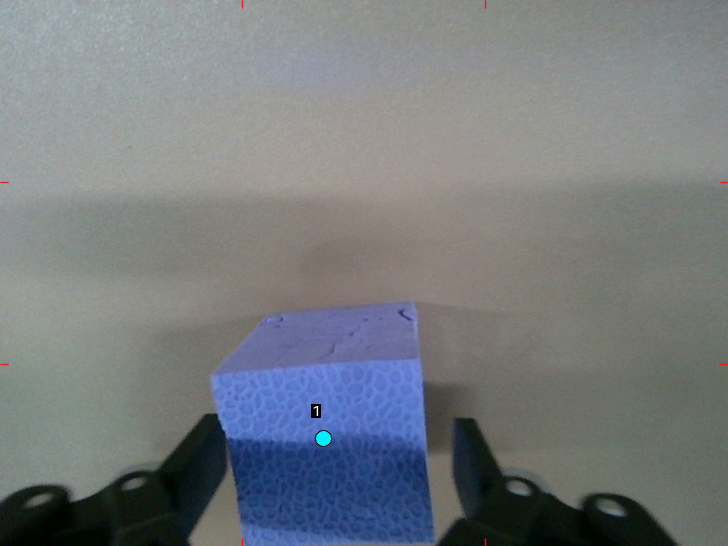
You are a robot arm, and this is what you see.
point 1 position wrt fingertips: left: 2 mm, up: 21 mm and back: 40 mm
